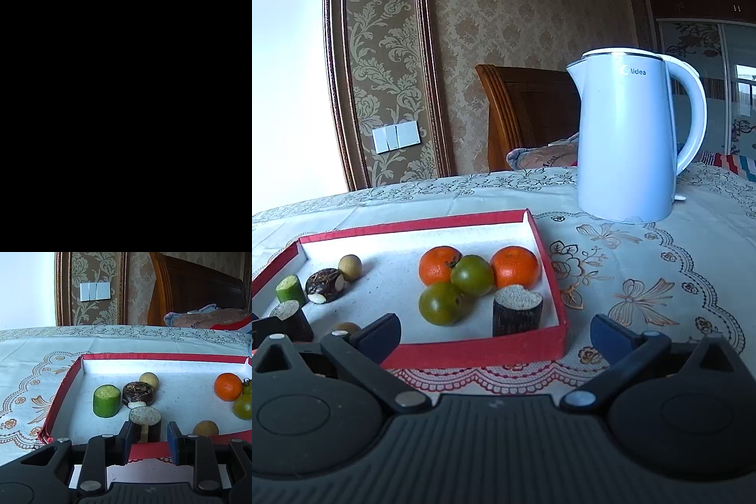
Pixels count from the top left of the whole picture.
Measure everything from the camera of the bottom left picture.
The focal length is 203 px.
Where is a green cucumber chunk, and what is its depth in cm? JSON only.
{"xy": [106, 400], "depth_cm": 22.5}
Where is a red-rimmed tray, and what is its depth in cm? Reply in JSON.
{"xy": [166, 356], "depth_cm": 34.1}
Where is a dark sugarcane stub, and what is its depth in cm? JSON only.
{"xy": [146, 422], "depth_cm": 18.4}
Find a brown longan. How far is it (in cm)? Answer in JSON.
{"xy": [205, 428], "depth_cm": 19.7}
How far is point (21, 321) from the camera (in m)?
0.73
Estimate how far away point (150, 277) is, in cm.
119.7
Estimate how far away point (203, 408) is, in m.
0.27
